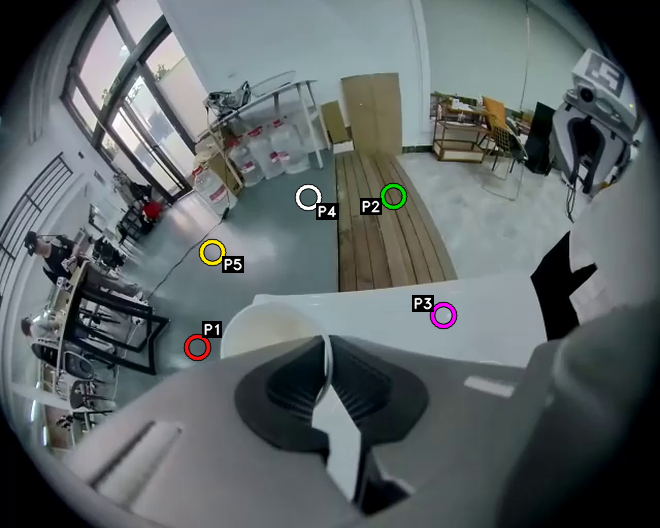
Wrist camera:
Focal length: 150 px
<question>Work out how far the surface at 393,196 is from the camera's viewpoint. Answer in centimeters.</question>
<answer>120.8</answer>
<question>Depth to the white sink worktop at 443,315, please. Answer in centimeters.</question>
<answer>15.0</answer>
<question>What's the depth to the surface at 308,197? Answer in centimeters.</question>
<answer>117.2</answer>
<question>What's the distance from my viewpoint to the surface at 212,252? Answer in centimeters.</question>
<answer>113.8</answer>
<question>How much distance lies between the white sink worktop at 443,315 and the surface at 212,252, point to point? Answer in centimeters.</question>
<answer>148.9</answer>
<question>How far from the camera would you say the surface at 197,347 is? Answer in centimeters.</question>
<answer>73.0</answer>
